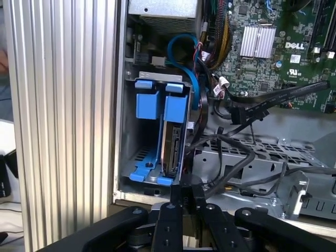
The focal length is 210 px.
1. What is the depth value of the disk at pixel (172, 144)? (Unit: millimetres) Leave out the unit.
228
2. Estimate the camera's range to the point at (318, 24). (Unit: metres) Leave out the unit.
0.281
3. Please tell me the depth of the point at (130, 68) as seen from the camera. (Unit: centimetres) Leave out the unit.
22.5
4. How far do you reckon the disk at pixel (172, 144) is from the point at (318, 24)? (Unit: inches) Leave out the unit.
10.3
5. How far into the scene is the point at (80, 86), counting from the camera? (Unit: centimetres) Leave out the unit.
38.4
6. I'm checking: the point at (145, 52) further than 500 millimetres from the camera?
no
